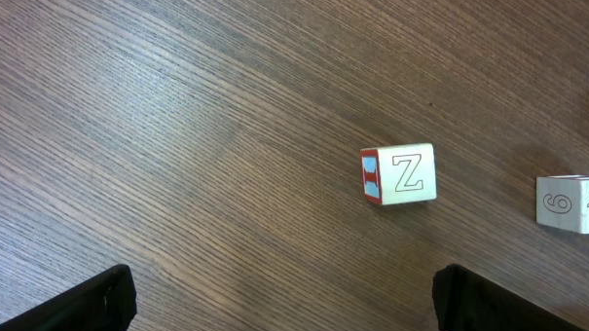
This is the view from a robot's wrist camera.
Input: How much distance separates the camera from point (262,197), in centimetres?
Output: Around 18.8 cm
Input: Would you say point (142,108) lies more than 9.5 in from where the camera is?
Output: No
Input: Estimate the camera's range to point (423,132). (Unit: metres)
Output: Around 0.197 m
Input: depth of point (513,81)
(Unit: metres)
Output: Around 0.203 m
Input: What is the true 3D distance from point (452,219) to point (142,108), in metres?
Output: Around 0.200 m
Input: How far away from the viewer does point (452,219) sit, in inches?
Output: Around 7.9 in
